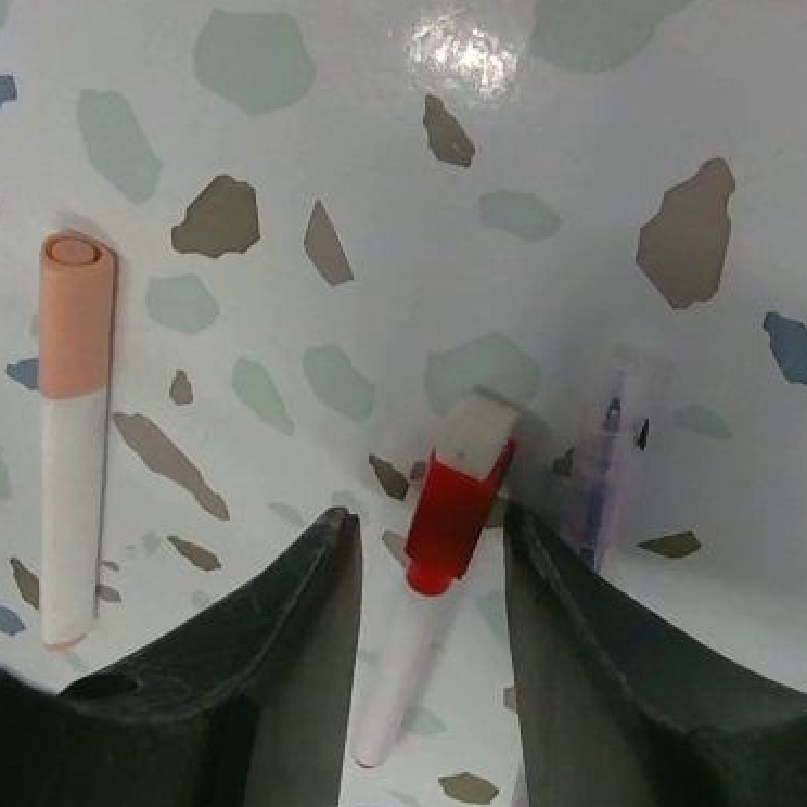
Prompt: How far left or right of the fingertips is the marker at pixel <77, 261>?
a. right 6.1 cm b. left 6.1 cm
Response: b

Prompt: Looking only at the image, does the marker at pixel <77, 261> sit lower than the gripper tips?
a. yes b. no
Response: b

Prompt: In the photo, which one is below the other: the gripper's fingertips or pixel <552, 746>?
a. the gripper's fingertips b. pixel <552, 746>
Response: b

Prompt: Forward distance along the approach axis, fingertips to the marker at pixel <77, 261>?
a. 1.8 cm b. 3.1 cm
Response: b

